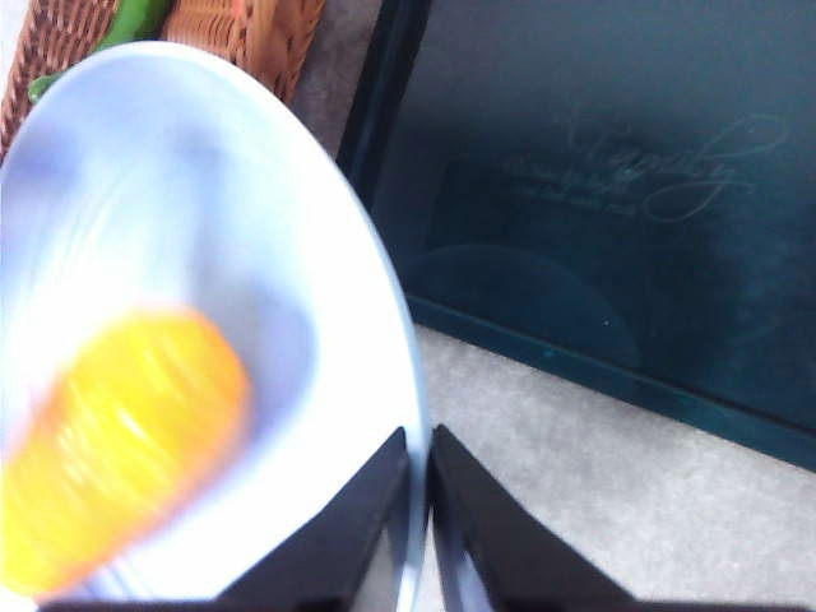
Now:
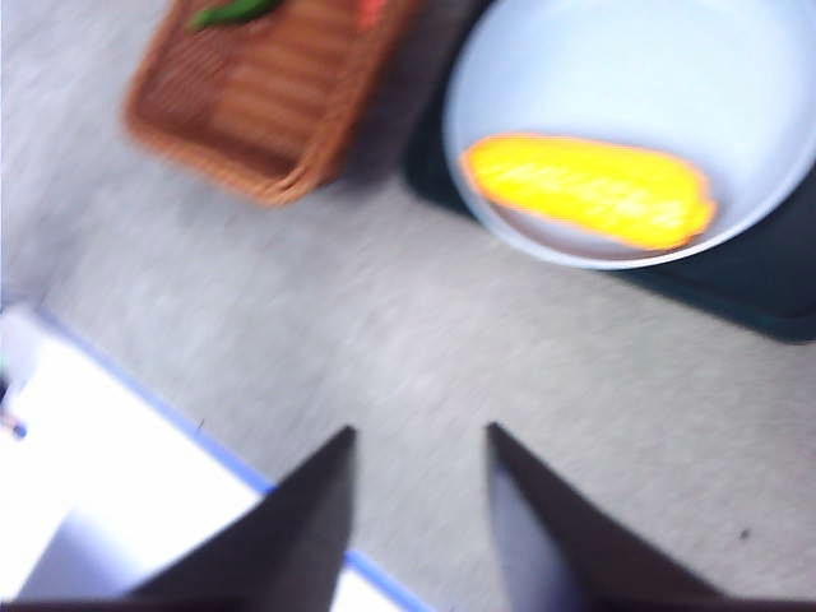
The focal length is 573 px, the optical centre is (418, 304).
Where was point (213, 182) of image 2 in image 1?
hidden
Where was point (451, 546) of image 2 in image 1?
out of view
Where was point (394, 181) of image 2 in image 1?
hidden
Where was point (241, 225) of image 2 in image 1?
hidden
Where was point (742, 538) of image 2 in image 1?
out of view
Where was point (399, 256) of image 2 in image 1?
hidden
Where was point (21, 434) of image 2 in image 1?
out of view
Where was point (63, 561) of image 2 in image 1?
out of view
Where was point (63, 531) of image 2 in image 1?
out of view
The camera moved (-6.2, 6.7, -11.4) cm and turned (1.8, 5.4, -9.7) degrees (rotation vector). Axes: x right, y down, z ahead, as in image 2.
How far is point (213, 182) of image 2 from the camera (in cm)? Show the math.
Match in image 1: hidden, so can't triangulate
Depth by eye ~ 46.8 cm
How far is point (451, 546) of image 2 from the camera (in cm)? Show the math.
Match in image 1: out of view, so can't triangulate
Depth by eye ~ 33.2 cm
